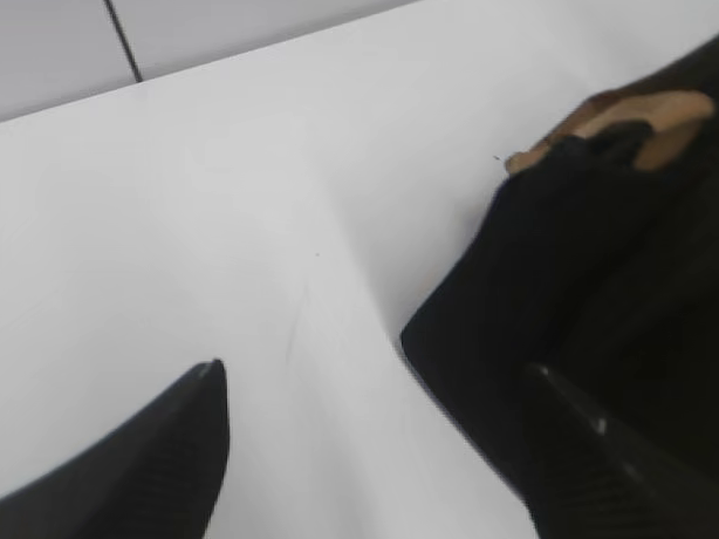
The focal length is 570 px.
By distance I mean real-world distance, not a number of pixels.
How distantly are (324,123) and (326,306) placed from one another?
14.8 cm

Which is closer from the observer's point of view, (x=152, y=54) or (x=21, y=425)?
(x=21, y=425)

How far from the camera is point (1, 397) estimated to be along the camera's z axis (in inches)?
12.17

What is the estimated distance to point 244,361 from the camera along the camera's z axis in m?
0.330

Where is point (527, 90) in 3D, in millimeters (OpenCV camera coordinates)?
(139, -148, 471)

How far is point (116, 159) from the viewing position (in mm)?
393

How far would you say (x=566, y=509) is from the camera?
95 mm

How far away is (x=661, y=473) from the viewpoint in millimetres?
79

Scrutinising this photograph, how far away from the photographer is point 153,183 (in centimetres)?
38.4

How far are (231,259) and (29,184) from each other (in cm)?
14.7

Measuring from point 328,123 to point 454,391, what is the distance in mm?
215

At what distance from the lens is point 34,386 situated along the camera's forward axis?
314mm

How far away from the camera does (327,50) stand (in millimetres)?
459

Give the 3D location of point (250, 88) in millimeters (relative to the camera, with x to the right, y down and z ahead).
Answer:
(-82, -136, 429)

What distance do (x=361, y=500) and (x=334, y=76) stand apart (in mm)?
307

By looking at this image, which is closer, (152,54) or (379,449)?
(379,449)

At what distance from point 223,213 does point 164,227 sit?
3.7 centimetres

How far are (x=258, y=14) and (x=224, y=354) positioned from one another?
0.270 m

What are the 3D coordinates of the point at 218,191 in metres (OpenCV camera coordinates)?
(-0.094, -0.052, 0.383)

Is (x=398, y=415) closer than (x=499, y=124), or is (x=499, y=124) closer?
(x=398, y=415)

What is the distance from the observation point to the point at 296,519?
29.4 centimetres
